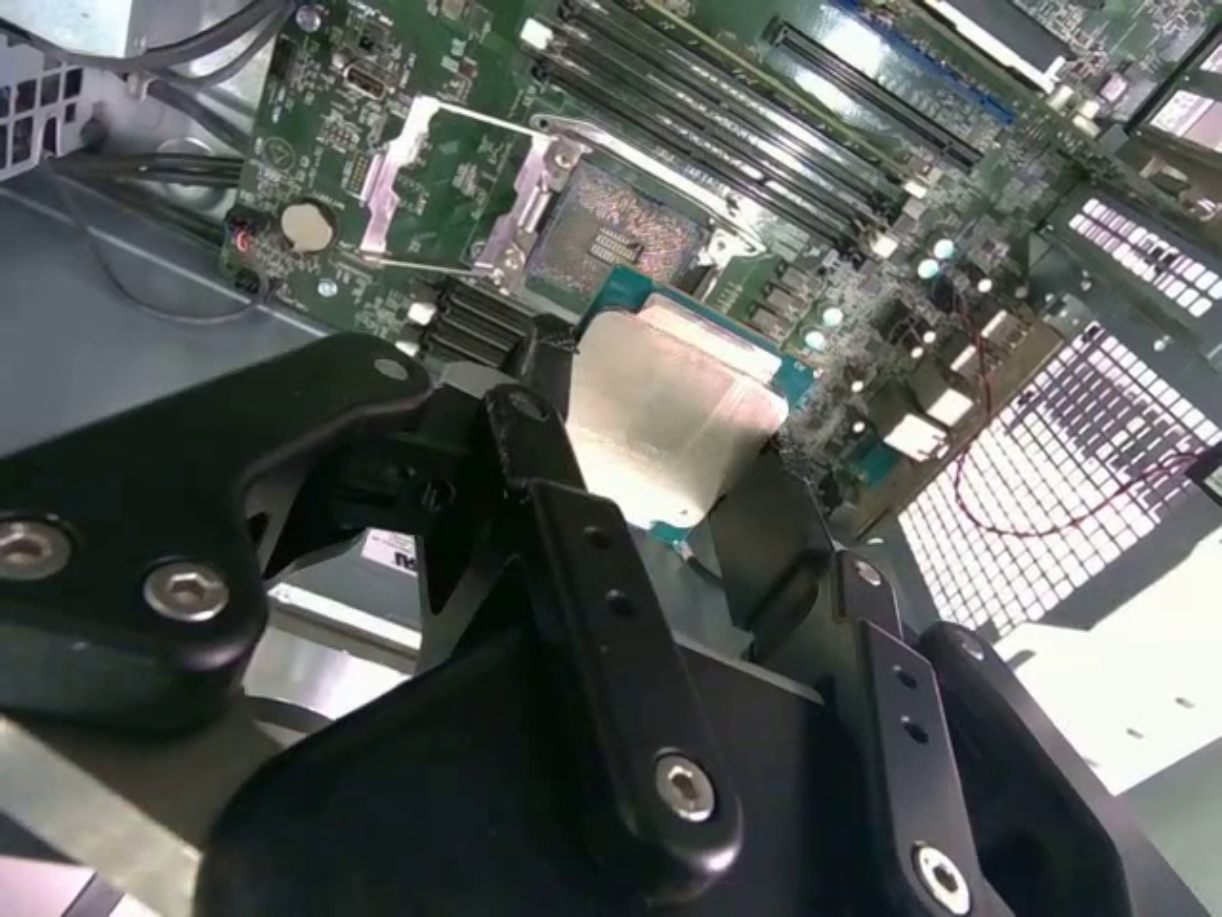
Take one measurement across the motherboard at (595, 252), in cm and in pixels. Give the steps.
Real span: about 32.9 cm
Opposite edges: (226, 252), (1028, 252)
Apparent span = 1028 - 226 = 802 px
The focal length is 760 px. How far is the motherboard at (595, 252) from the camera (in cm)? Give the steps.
Distance from the camera = focal length * real span / apparent span = 760 * 32.9 / 802 = 31.2 cm
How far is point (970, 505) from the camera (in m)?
0.301
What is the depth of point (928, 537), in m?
0.315
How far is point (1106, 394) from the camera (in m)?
0.263
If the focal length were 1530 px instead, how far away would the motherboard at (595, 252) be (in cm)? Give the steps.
Distance from the camera = focal length * real span / apparent span = 1530 * 32.9 / 802 = 62.8 cm
